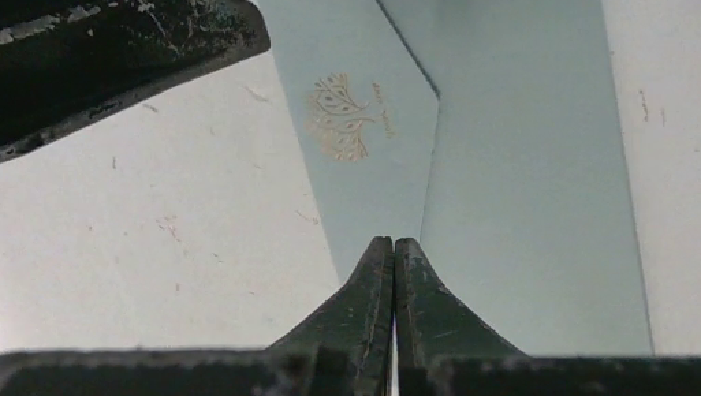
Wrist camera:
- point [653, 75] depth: 158 mm.
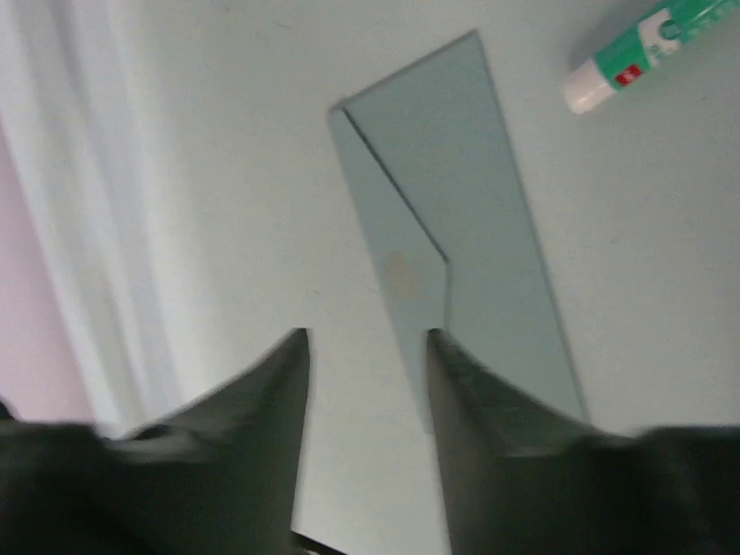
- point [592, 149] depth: 225 mm.
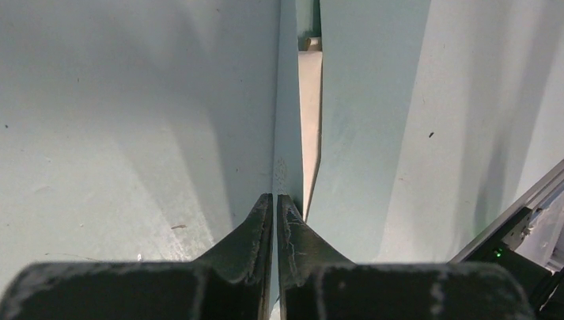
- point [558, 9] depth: 316 mm.
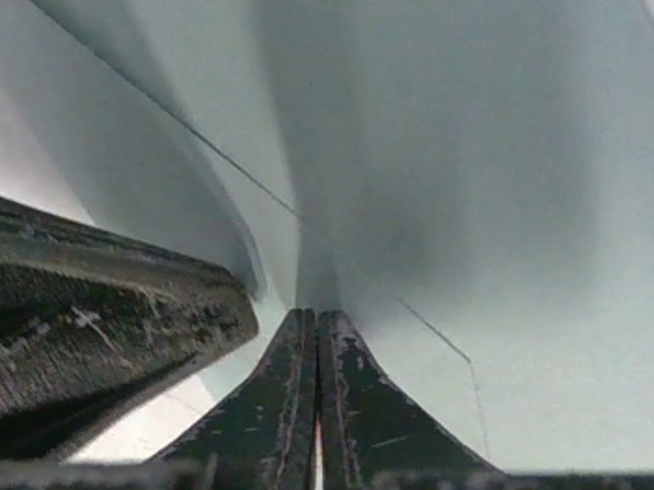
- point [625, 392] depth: 127 mm.
